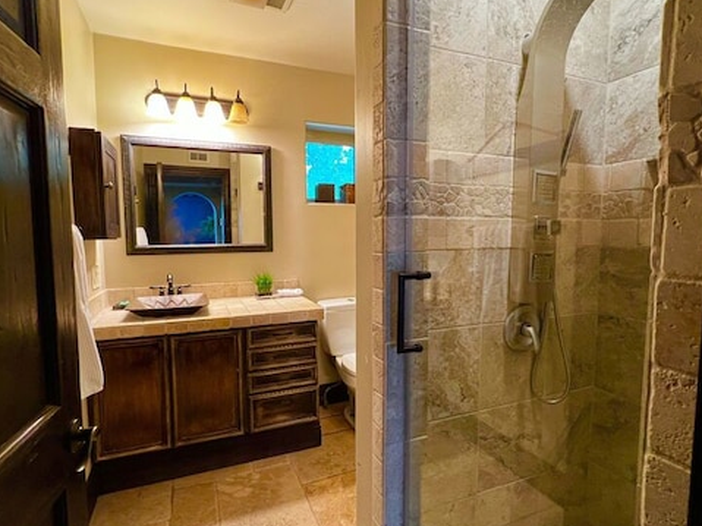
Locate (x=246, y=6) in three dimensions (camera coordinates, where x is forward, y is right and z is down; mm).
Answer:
(2061, -587, -1436)

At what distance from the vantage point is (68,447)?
31.9 inches

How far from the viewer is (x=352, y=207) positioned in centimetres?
300

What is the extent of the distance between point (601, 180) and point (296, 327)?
5.70 ft

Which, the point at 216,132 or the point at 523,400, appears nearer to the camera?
the point at 523,400

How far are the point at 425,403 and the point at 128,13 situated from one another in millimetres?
2593

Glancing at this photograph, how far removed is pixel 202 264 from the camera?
264cm

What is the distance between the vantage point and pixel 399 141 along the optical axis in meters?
1.15

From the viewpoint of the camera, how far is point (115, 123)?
2365mm

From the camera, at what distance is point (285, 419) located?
2325 mm

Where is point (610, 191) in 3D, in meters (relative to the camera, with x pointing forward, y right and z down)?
(1.49, 1.03, -0.29)

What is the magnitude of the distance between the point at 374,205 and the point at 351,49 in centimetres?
189

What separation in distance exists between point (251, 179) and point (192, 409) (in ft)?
5.23

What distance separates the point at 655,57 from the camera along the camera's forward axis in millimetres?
1266

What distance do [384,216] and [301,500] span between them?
1.63m

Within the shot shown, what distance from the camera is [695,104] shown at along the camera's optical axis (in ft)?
1.43

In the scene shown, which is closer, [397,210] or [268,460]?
[397,210]

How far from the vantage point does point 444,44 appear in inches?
47.8

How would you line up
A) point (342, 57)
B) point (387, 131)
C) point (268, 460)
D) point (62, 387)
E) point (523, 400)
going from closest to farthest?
point (62, 387) → point (387, 131) → point (523, 400) → point (268, 460) → point (342, 57)

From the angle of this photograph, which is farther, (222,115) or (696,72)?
(222,115)

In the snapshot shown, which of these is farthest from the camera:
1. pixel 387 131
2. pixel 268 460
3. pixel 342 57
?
pixel 342 57

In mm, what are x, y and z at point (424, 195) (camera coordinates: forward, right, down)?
(1217, 237, -221)

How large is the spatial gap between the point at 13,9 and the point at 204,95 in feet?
6.67
